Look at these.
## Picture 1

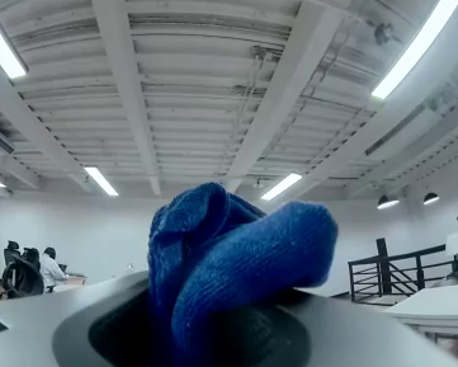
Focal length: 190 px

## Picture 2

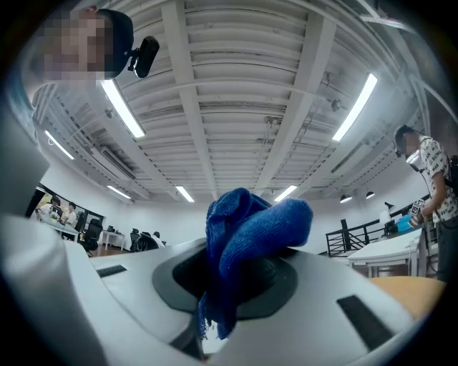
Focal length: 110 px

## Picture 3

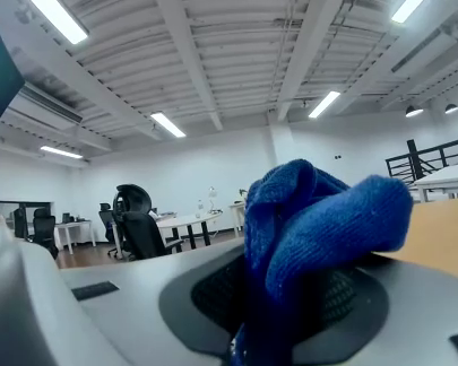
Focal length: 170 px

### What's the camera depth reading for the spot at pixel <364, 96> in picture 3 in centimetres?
298 centimeters

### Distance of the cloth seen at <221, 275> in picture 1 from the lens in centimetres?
7 centimeters

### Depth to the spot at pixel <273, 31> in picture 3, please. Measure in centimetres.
158 centimeters

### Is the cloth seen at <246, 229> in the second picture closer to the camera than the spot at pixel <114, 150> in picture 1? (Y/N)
Y

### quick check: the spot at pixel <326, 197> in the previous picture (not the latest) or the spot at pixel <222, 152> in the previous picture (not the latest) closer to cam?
the spot at pixel <222, 152> in the previous picture (not the latest)

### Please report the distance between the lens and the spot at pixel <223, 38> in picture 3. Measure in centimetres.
173 centimeters

